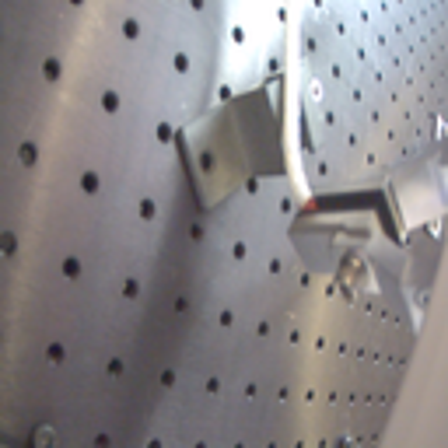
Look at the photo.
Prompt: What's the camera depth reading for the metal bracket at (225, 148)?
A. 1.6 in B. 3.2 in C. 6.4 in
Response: C. 6.4 in

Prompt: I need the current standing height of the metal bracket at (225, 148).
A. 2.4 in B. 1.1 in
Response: B. 1.1 in

